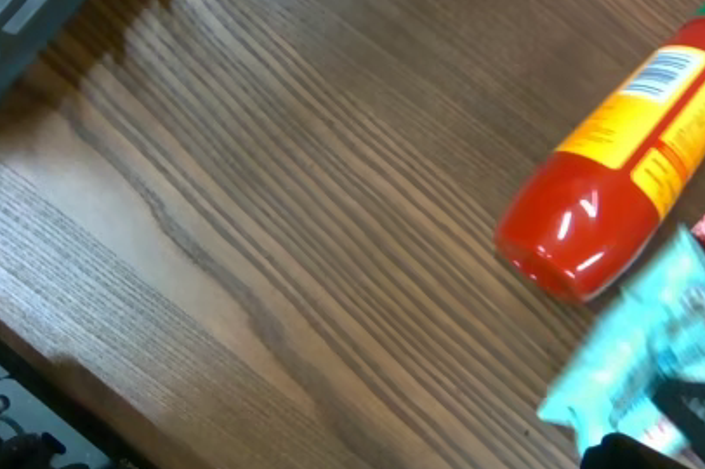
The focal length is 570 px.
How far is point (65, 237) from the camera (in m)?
0.32
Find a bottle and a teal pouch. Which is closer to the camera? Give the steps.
Bottle: at (592, 204), depth ≈ 25.0 cm
Teal pouch: at (690, 329), depth ≈ 27.8 cm
Compare the depths: 25.0 < 27.8
Closer to the camera: bottle
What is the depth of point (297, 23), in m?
0.30
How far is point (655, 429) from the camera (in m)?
0.28
